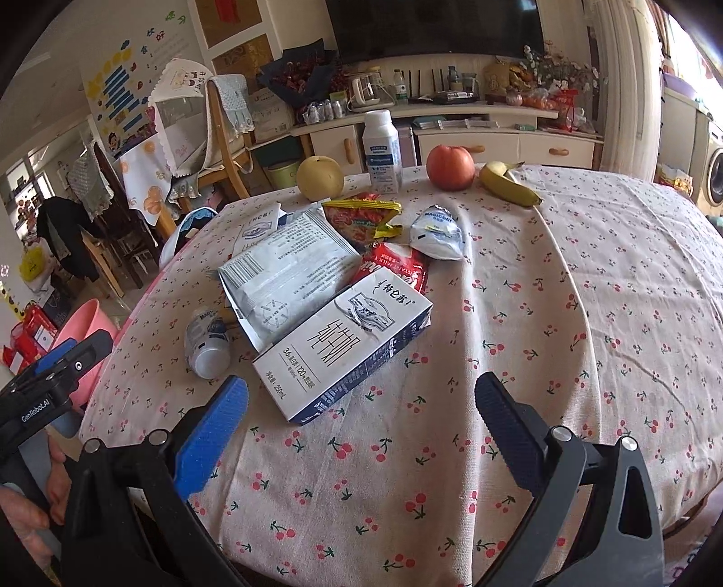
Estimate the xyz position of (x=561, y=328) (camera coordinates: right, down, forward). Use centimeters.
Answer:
(16.8, 2.5, 19.2)

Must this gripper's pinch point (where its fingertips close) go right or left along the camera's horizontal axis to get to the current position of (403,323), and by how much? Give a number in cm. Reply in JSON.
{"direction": "right", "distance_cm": 2.7}

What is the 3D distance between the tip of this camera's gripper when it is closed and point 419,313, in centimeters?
8.2

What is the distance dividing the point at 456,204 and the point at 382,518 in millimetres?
370

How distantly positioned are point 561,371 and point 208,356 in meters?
0.297

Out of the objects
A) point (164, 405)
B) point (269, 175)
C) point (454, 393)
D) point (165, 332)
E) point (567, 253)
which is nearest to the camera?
point (454, 393)

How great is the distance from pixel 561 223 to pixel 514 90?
1.360 meters

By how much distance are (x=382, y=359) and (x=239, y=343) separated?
153 mm

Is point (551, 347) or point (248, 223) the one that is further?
point (248, 223)

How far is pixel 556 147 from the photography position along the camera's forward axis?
1.096 metres

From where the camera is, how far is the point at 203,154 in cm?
113.8

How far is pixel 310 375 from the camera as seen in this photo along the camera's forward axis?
0.589 ft

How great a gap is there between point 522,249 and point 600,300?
4.26 inches

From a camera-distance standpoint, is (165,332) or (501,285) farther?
(165,332)

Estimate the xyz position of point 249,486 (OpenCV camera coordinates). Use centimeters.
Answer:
(-8.4, 13.8, 15.8)

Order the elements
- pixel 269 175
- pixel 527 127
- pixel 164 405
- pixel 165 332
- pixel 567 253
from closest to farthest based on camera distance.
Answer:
1. pixel 164 405
2. pixel 567 253
3. pixel 165 332
4. pixel 527 127
5. pixel 269 175

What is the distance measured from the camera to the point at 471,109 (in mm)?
1094

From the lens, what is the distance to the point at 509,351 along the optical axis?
0.198m

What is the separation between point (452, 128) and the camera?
1188 mm

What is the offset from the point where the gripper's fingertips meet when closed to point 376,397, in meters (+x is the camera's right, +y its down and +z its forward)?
(0.008, 0.036, 0.068)

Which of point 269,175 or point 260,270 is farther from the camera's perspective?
point 269,175

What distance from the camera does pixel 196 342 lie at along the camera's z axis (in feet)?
0.755

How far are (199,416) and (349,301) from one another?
0.148m

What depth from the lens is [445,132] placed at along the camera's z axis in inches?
46.71

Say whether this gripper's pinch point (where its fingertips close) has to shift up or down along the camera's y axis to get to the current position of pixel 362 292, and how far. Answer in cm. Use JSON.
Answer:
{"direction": "up", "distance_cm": 4.1}

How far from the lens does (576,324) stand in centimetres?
17.8

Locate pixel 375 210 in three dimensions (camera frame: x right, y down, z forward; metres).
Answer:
(0.012, -0.094, 0.285)
